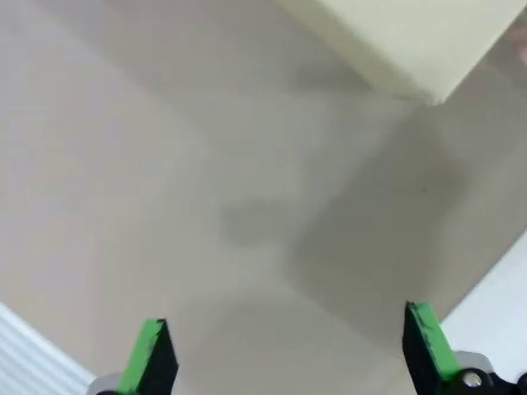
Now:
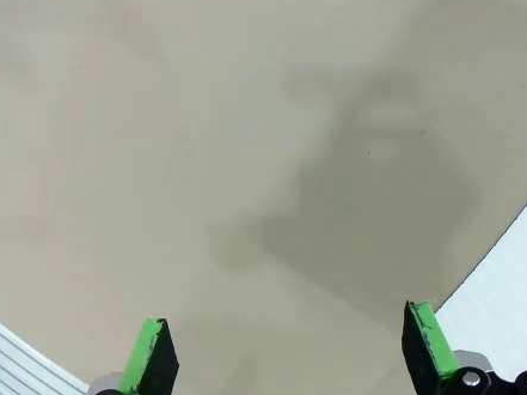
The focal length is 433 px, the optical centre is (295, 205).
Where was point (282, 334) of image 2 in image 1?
[295, 351]
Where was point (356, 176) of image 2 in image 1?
[365, 224]
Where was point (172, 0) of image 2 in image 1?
[215, 66]
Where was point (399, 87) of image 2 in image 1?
[405, 151]
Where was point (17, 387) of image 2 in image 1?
[31, 384]
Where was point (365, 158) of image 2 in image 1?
[373, 209]
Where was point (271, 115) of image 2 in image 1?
[297, 171]
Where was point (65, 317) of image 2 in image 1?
[103, 332]
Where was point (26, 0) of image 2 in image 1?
[78, 52]
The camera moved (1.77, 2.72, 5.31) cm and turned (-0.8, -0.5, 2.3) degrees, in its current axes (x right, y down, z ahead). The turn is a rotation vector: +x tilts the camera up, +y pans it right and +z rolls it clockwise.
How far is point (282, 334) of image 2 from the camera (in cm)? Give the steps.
Same point in image 1: (295, 351)
Lens distortion: too large to triangulate
Depth by eye ≈ 32.0 cm
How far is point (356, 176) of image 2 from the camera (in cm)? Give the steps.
Same point in image 1: (365, 224)
Lens distortion: small
Without the rotation = (365, 224) rotated by (0.8, 0.5, -2.3) degrees = (369, 215)
Disparity in y = 215 - 176 = 39 px
Pixels from centre = 215 - 205 = 10 px
Depth = (focal length * move down - pixels from centre * move ahead) / disparity = (433 * 2.72 - 10 * 5.31) / 39 = (1177.76 - 53.1) / 39 = 1124.66 / 39 = 28.8 cm
